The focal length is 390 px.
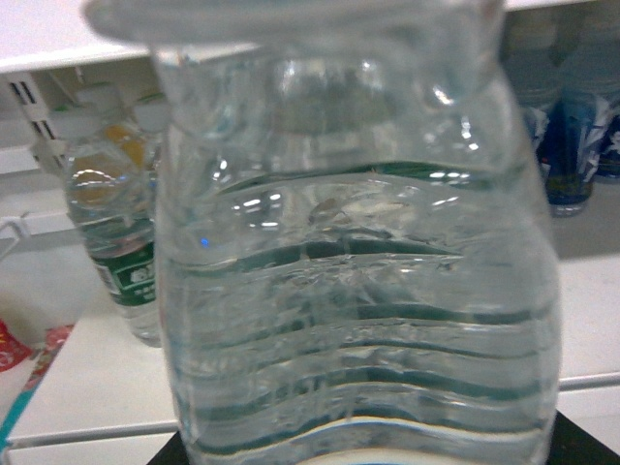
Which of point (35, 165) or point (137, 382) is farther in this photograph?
point (35, 165)

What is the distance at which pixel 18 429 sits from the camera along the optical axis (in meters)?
0.325

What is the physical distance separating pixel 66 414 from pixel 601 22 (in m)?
0.615

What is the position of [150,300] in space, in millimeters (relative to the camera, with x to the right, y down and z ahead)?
(-146, 52, 338)

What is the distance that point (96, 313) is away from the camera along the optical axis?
43.0 cm

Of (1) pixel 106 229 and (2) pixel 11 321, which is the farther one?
(2) pixel 11 321

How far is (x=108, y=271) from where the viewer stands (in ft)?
1.033

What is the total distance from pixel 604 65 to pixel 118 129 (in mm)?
473

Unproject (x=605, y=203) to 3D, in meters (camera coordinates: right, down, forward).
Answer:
(0.370, -0.049, 0.492)

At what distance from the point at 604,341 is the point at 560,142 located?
0.737 ft

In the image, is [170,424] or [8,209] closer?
[170,424]

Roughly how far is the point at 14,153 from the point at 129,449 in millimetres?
417

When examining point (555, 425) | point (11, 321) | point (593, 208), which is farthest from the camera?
point (11, 321)

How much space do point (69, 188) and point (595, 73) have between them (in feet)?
1.644

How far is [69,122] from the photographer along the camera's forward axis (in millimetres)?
263

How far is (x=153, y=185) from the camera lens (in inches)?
11.19

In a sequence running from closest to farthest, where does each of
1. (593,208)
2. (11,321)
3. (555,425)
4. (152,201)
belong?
(555,425) → (152,201) → (593,208) → (11,321)

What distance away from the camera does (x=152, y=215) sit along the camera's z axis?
0.300 meters

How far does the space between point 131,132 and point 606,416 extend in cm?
45.9

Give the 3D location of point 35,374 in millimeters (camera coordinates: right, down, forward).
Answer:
(-485, 229, 661)

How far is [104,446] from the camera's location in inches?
12.30

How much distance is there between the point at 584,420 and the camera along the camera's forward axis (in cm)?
31.0

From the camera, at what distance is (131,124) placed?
0.332 metres
